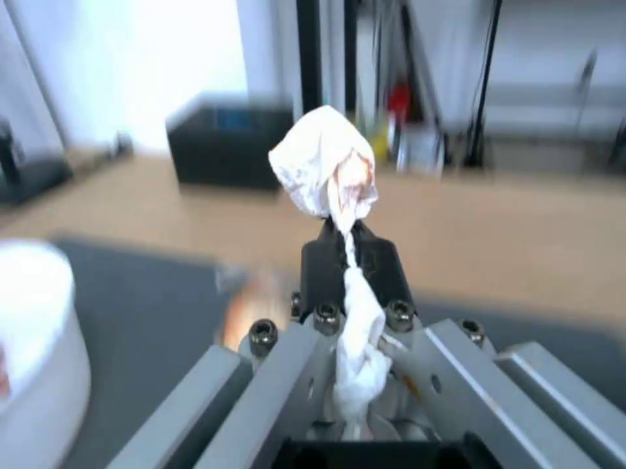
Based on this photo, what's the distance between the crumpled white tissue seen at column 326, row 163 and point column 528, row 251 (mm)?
roughly 399 mm
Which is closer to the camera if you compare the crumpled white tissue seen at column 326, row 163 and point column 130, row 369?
the crumpled white tissue seen at column 326, row 163
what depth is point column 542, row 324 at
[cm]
roughly 33.7 cm
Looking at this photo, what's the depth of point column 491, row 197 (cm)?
roughly 50.8 cm
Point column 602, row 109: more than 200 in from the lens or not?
no
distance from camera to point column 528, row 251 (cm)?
roughly 41.6 cm
